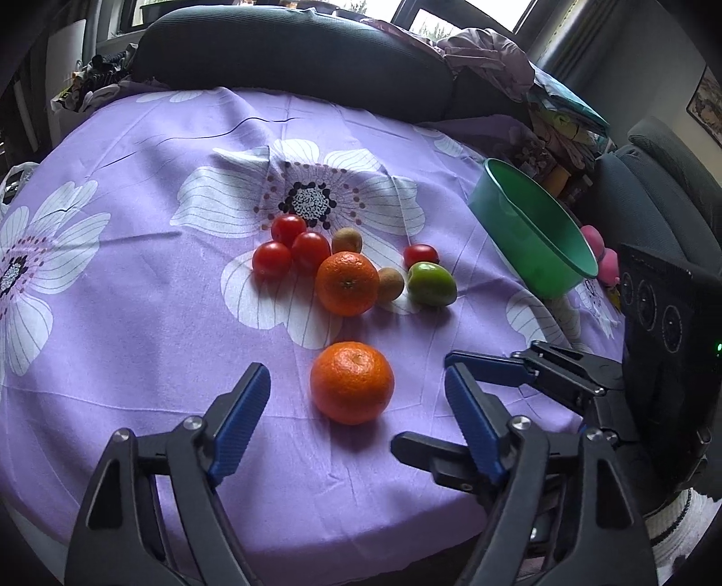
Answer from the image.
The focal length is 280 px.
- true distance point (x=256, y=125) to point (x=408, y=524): 15 in
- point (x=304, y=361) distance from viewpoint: 6 in
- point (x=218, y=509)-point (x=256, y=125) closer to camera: point (x=218, y=509)
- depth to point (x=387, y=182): 10 in
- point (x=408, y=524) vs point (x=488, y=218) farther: point (x=488, y=218)
